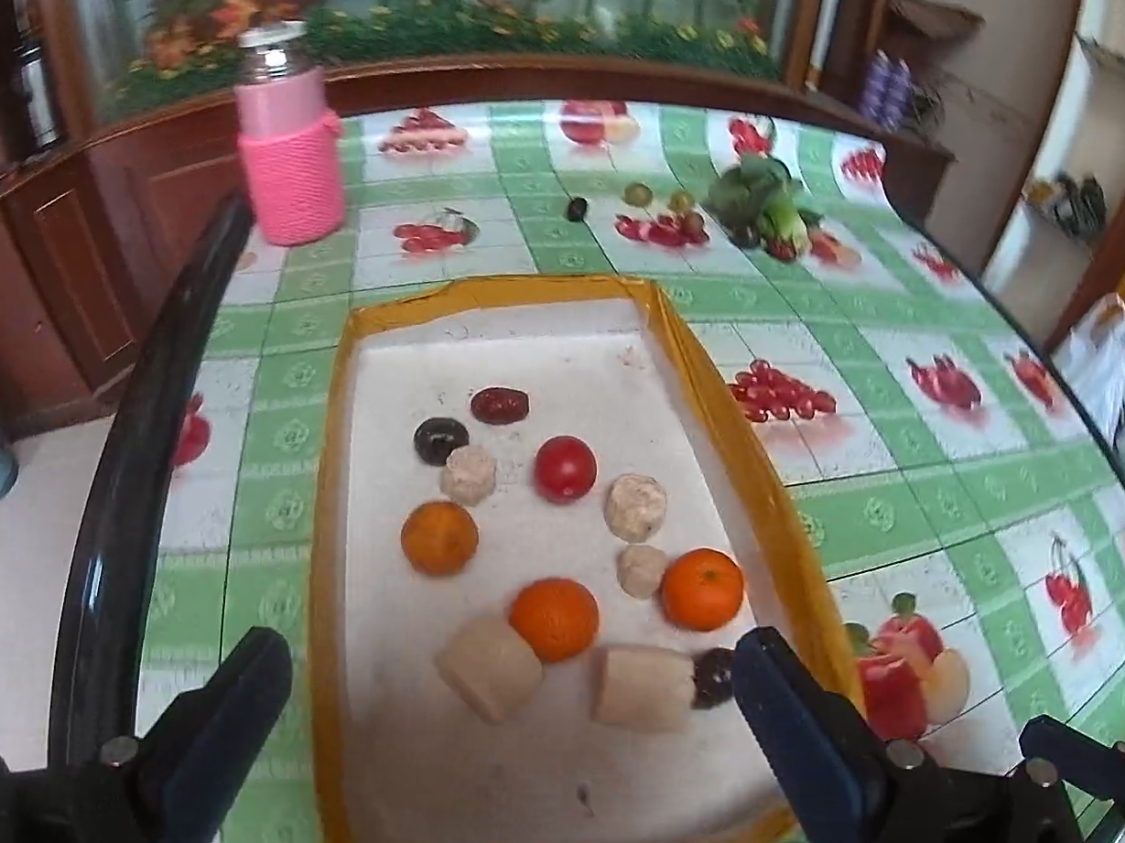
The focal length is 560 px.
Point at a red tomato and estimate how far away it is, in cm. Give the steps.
Position in the image: (564, 467)
Endpoints: (558, 504), (572, 435)
Size in pixels = √((572 − 558)² + (504 − 435)²) = 70 px
Physical size ≈ 3.3 cm
Depth = focal length × physical size ÷ size in pixels = 560 × 3.3 ÷ 70 = 26.4 cm
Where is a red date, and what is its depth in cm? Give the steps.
Position in the image: (501, 404)
Endpoints: (470, 405), (529, 405)
Size in pixels = 529 − 470 = 59 px
Physical size ≈ 3.1 cm
Depth = focal length × physical size ÷ size in pixels = 560 × 3.1 ÷ 59 = 29.4 cm
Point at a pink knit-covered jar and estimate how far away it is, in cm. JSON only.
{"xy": [289, 142], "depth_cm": 34.3}
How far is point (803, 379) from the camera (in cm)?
33.8
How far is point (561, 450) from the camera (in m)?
0.256
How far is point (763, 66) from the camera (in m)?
1.101
